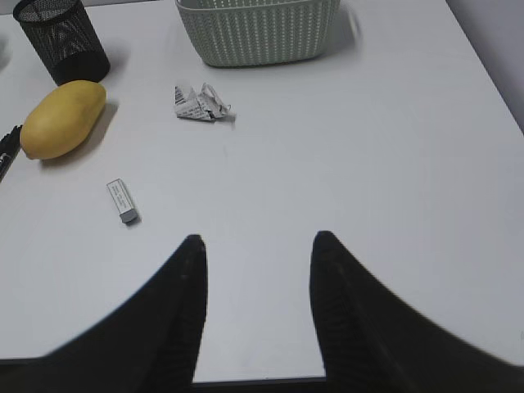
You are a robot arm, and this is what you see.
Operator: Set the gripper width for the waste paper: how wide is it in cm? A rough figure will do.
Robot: Approx. 4 centimeters
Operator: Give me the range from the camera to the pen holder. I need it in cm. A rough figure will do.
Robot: Approx. 47 centimeters
